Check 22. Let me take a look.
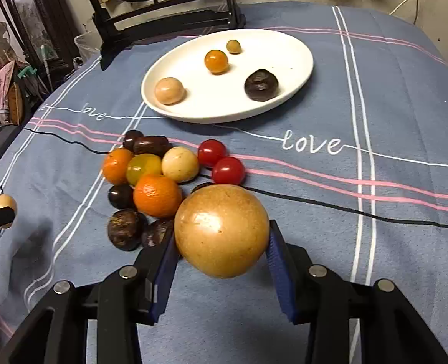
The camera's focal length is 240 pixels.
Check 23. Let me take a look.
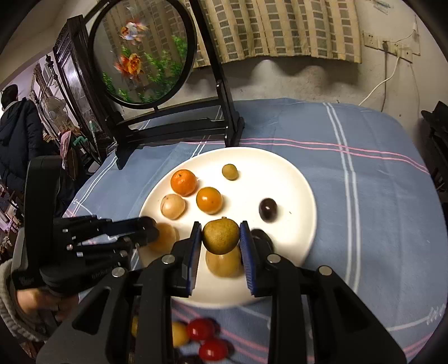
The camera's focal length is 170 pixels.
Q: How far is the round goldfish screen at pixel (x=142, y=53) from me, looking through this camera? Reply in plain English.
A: The camera is separated from the round goldfish screen at pixel (x=142, y=53) by 25.0cm.
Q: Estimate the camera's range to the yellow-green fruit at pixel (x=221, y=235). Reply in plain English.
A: The yellow-green fruit at pixel (x=221, y=235) is at a depth of 11.0cm.
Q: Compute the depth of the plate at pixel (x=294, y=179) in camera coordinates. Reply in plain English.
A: The camera sees the plate at pixel (x=294, y=179) at a depth of 22.9cm.
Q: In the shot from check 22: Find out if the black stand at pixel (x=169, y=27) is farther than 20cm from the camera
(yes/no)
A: Yes.
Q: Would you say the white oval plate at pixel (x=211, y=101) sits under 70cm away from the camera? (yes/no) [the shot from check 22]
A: Yes.
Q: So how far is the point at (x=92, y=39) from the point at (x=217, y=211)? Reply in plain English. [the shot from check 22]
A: The segment joining the point at (x=92, y=39) and the point at (x=217, y=211) has a length of 130.8cm.
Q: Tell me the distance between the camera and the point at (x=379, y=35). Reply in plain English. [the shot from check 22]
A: The distance from the camera to the point at (x=379, y=35) is 31.3cm.
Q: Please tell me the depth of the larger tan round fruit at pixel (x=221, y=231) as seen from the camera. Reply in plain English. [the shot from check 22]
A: The image puts the larger tan round fruit at pixel (x=221, y=231) at a depth of 9.9cm.
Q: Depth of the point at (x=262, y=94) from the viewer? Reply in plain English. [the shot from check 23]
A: The image puts the point at (x=262, y=94) at a depth of 87.1cm.
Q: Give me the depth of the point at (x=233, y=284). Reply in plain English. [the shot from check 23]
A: The camera sees the point at (x=233, y=284) at a depth of 17.5cm.
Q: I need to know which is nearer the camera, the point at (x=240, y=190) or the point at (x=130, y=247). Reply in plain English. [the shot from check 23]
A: Out of the point at (x=240, y=190) and the point at (x=130, y=247), closest to the camera is the point at (x=130, y=247).
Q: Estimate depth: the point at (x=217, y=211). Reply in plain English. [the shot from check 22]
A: Relative to the camera, the point at (x=217, y=211) sits at a depth of 10.3cm.
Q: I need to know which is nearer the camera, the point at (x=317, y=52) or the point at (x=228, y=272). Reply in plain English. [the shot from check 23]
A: Depth-wise, of the point at (x=317, y=52) and the point at (x=228, y=272), the nearer is the point at (x=228, y=272).
